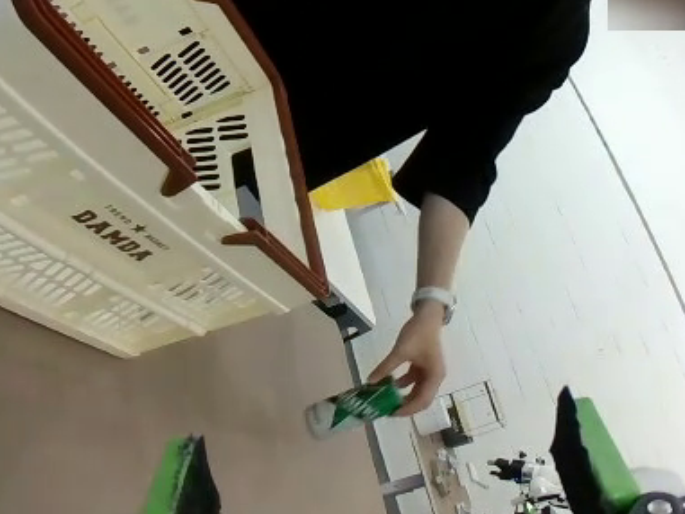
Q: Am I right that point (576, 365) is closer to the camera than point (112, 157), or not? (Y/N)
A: N.
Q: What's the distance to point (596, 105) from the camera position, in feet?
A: 12.5 ft.
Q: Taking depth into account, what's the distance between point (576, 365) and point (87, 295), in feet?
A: 11.7 ft.
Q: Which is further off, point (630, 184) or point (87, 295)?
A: Point (630, 184).
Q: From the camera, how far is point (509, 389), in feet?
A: 12.2 ft.
